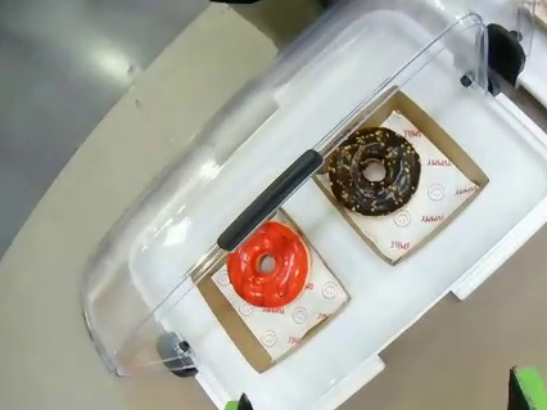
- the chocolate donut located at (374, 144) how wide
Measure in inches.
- 3.6 in.
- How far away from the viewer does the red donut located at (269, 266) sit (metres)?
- 0.496 m.
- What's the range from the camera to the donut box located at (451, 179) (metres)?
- 0.465 m.
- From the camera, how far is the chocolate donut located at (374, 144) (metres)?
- 0.464 m.
